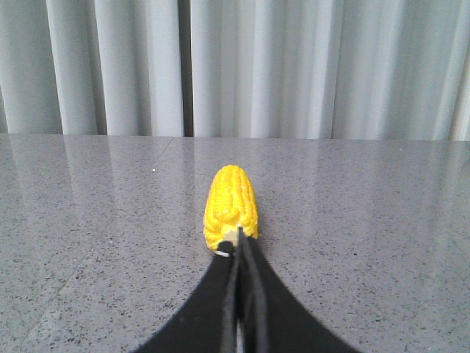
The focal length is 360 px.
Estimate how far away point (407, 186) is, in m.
0.47
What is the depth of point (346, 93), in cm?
69.7
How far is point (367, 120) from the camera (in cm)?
70.4
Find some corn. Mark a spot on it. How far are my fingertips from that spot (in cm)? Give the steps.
Where the fingertips would meet: at (241, 267), depth: about 11.7 cm
Corn: at (230, 207), depth: about 29.7 cm
Ahead = object depth - fingertip depth = 29.7 - 11.7 = 18.0 cm
Right of the fingertips: about -0.4 cm
Down from the fingertips: about 0.1 cm
Total distance = sqrt(ahead^2 + right^2 + down^2) = sqrt(18.0^2 + (-0.4)^2 + 0.1^2) = 18.0 cm
